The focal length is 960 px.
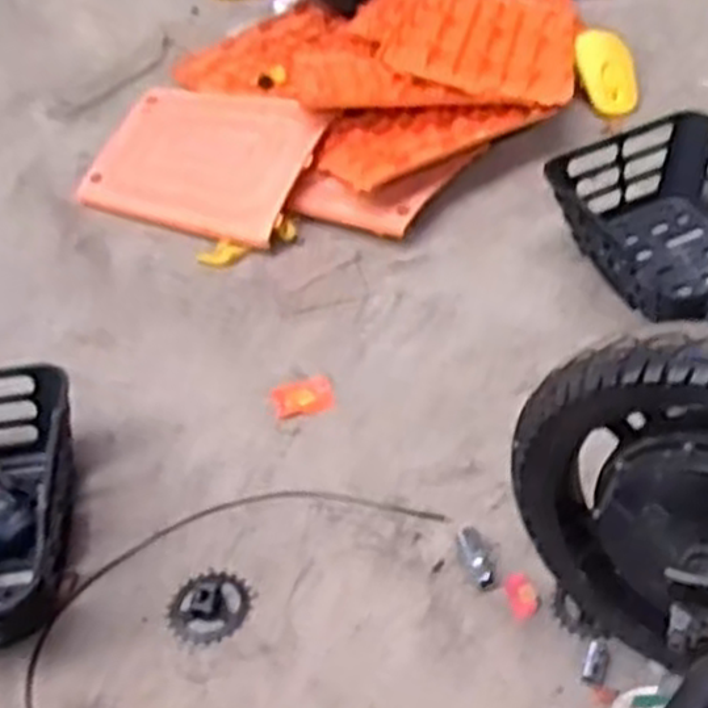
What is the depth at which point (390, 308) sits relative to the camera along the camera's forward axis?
1.283 metres

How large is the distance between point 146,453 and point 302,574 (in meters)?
0.264

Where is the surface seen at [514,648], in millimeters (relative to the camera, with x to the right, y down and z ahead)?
(155, 287, 896)

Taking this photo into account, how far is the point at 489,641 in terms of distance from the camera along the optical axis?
35.72 inches

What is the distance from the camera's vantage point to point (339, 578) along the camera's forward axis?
0.990m

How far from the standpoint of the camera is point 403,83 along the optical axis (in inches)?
57.98

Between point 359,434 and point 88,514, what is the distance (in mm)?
309

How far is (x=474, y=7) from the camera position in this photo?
1622 millimetres

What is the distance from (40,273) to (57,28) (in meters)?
0.662

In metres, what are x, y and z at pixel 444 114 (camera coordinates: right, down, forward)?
(0.139, -0.339, 1.473)

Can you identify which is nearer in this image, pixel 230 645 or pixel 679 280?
pixel 230 645

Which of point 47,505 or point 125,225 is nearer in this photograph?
point 47,505

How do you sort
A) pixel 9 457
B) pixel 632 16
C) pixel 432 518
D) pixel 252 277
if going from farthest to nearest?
pixel 632 16
pixel 252 277
pixel 9 457
pixel 432 518

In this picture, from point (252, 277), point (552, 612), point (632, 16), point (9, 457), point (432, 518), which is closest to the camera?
point (552, 612)

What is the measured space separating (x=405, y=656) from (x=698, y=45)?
3.951 feet

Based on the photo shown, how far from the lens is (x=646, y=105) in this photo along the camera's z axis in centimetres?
150.3

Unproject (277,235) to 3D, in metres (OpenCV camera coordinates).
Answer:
(-0.095, -0.149, 1.362)

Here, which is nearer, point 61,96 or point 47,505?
point 47,505

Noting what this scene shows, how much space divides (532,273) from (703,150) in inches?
11.38

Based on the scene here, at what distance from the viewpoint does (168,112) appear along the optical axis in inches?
61.23

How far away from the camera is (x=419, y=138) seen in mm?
1401

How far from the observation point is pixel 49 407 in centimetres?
107.9

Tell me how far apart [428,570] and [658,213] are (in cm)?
63.5
